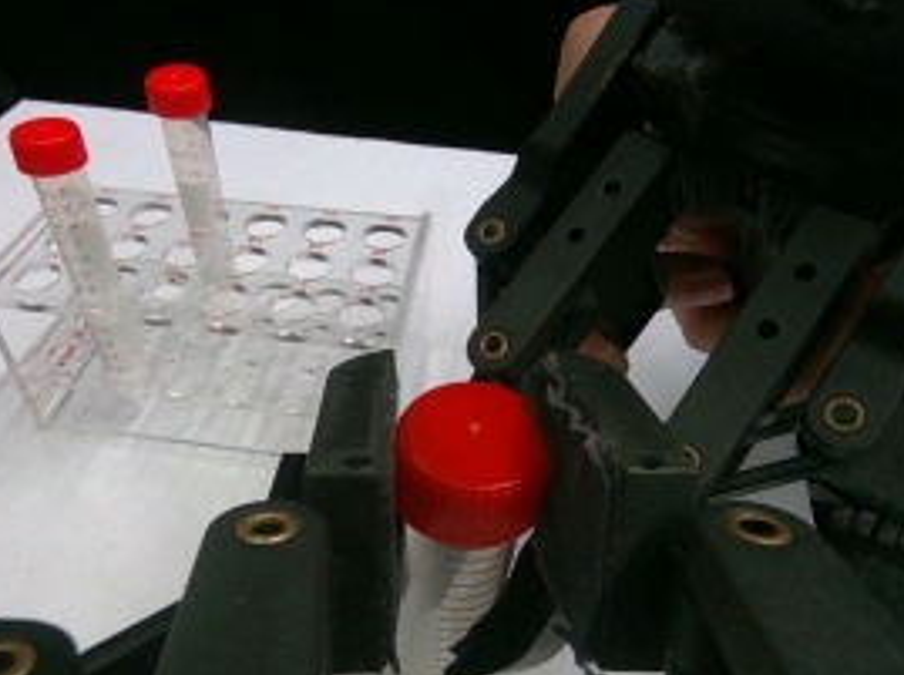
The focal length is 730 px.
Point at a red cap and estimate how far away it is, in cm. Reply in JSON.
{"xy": [472, 455], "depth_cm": 8.4}
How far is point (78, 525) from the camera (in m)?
0.273
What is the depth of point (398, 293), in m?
0.261
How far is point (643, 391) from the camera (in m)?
0.325
